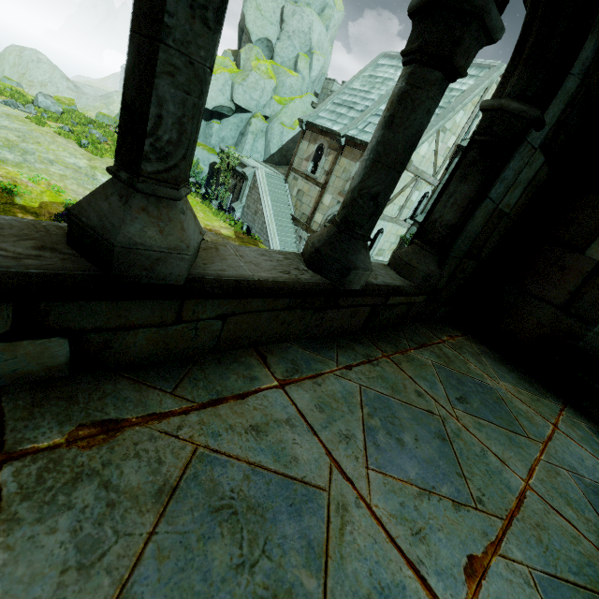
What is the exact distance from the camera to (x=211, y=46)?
0.76m

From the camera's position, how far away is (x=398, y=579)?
2.72 ft

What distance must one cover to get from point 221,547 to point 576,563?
4.33 feet

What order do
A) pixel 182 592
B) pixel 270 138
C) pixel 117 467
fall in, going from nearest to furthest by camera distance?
pixel 182 592 < pixel 117 467 < pixel 270 138

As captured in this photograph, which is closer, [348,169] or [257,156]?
[348,169]

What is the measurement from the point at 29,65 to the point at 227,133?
5815 centimetres

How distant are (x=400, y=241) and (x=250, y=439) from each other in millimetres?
20280

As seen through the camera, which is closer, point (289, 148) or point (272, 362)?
point (272, 362)

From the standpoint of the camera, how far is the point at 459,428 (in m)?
1.54

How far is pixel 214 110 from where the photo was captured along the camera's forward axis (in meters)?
24.1

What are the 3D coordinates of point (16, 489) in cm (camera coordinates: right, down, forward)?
(-64, 43, 68)

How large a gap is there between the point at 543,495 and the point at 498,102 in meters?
2.08

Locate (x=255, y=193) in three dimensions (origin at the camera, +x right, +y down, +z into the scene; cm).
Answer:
(-289, -706, 1991)

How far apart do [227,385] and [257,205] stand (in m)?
19.9

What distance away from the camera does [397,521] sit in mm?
972

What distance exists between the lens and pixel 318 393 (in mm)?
1348

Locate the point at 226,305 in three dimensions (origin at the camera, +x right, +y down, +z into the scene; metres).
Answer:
(-0.29, 0.02, 1.18)

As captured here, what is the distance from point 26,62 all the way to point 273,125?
204 ft

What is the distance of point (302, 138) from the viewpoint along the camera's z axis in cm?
2038

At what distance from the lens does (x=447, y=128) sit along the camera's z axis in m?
15.9

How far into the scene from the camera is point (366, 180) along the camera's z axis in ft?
4.60

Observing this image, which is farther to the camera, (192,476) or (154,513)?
(192,476)

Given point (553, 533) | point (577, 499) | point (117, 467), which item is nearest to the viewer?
point (117, 467)
